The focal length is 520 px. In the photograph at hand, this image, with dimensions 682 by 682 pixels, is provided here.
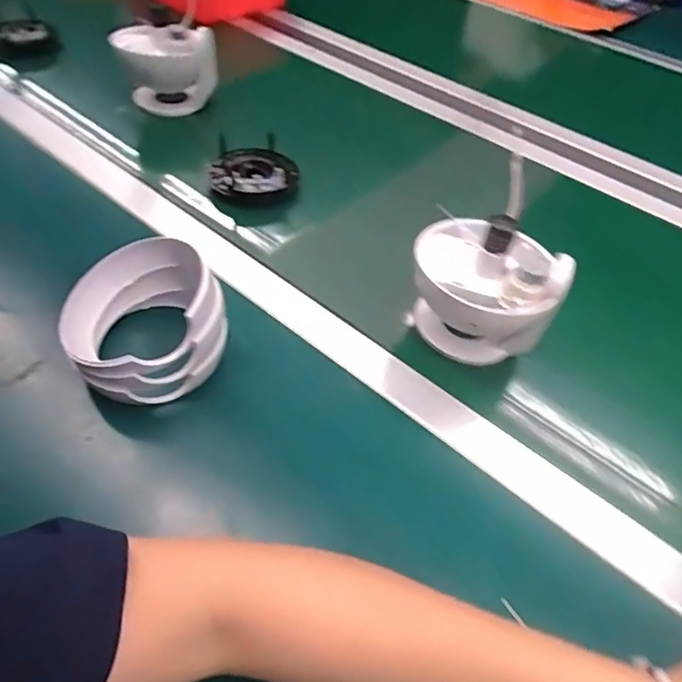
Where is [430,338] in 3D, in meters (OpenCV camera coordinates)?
(0.081, -0.003, 0.470)

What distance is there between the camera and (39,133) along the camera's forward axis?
28.47 inches

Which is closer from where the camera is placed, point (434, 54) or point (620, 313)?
point (620, 313)

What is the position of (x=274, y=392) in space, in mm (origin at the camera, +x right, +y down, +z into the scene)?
(-53, 41, 415)

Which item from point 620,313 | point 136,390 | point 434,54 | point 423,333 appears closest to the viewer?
point 136,390

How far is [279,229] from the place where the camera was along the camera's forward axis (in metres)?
0.589

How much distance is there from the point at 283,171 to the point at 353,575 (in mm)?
442

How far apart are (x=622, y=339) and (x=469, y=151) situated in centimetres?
37.9

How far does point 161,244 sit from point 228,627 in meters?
0.294

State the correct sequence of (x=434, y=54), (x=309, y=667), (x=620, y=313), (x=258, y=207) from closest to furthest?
(x=309, y=667), (x=258, y=207), (x=620, y=313), (x=434, y=54)

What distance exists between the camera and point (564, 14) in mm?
1425

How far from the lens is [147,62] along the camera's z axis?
2.122 feet

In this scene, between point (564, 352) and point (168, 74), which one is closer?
point (168, 74)

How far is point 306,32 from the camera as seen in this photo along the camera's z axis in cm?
91.9

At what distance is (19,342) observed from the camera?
0.441 metres

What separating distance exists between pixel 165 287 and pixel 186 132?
38.9 cm

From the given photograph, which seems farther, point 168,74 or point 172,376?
point 168,74

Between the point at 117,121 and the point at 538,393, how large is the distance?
2.529ft

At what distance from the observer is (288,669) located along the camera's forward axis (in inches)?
9.36

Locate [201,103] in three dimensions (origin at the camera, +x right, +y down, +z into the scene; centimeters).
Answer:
(-19.0, -32.2, 70.5)

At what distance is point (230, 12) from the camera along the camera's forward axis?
988mm

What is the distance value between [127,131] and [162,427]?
1.747 feet

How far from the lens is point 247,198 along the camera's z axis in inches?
22.14
